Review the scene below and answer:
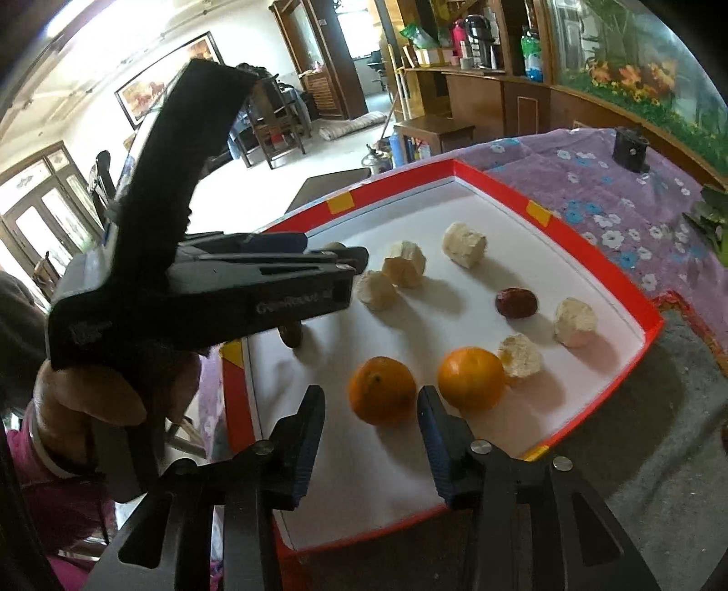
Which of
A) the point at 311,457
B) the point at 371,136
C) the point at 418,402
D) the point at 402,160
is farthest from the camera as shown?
the point at 371,136

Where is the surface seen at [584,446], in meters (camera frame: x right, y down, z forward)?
(0.119, 0.067, 0.108)

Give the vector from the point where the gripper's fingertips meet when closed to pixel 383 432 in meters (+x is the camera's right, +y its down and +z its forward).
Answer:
(0.008, 0.022, 0.013)

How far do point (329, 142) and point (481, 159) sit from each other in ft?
9.513

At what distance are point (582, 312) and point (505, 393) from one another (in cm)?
6.9

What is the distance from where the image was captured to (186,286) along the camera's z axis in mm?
70

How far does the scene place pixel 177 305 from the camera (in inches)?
2.60

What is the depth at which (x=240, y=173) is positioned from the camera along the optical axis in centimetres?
273.8

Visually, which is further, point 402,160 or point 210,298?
point 402,160

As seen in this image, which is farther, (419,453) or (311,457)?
(419,453)

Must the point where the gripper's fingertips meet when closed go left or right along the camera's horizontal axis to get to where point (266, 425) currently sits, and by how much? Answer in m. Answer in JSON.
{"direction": "left", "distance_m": 0.064}

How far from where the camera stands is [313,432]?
0.315 feet

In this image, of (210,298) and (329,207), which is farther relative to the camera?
(329,207)

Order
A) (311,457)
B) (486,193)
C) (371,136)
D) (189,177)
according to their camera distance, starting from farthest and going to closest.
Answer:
(371,136) > (486,193) > (311,457) > (189,177)

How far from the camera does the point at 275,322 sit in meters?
0.093

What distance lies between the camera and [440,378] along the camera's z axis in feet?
0.428

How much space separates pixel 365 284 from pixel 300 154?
9.897 feet

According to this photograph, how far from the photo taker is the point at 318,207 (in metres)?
0.255

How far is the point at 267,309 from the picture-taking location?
0.289ft

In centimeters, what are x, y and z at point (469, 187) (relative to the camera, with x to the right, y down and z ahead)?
(10.8, -14.3, 25.6)

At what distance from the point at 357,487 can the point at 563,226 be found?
0.735ft

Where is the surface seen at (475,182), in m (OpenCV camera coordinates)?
(0.111, -0.144, 0.246)

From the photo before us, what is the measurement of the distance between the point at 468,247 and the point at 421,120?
4.872 feet

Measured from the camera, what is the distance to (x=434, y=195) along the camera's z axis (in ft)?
0.856

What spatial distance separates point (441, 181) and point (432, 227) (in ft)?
0.279

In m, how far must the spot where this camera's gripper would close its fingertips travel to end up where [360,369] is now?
0.015

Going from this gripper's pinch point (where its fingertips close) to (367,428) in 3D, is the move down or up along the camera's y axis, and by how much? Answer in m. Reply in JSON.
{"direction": "down", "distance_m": 0.020}
